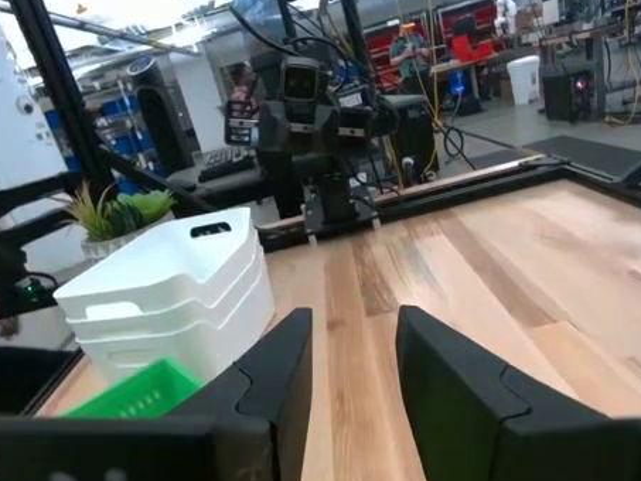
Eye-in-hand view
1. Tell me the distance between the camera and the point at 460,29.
4.377 meters
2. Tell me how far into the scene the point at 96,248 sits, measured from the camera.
0.636 meters
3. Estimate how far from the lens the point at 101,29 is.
4.040 meters
